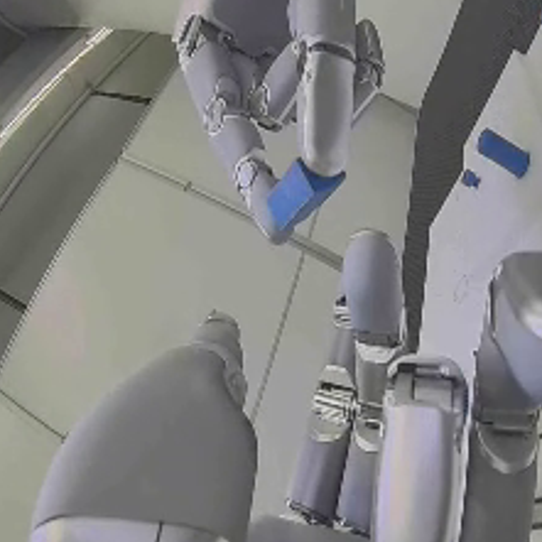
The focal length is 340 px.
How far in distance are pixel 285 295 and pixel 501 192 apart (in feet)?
3.100

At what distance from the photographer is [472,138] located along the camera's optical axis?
326 millimetres

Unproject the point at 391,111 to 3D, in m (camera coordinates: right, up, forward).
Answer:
(0.540, 0.595, 1.420)

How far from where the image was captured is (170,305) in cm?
112.8

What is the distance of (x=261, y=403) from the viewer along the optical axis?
3.361 feet

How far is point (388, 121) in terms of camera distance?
4.618 ft

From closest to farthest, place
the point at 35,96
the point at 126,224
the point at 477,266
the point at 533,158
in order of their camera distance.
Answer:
1. the point at 533,158
2. the point at 477,266
3. the point at 126,224
4. the point at 35,96

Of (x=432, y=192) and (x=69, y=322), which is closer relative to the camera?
(x=432, y=192)

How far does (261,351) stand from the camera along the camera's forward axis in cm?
108.7

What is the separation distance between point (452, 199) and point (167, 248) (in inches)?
40.74

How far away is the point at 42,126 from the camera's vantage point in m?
1.832

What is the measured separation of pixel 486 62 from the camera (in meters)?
0.343

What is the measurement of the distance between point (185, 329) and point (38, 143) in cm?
164.6

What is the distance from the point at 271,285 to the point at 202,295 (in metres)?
0.242

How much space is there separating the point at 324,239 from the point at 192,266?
1.602 ft

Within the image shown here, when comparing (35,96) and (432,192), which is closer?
(432,192)

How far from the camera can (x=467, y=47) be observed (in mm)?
435

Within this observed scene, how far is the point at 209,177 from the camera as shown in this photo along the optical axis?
51.25 inches

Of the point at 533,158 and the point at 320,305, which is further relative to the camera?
the point at 320,305

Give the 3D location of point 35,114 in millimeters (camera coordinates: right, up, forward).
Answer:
(-1470, 841, 1750)

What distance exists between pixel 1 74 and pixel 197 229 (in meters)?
1.718

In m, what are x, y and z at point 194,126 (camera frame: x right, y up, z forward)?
(-0.327, 0.507, 1.390)

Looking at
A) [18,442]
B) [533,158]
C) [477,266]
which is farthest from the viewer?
[18,442]
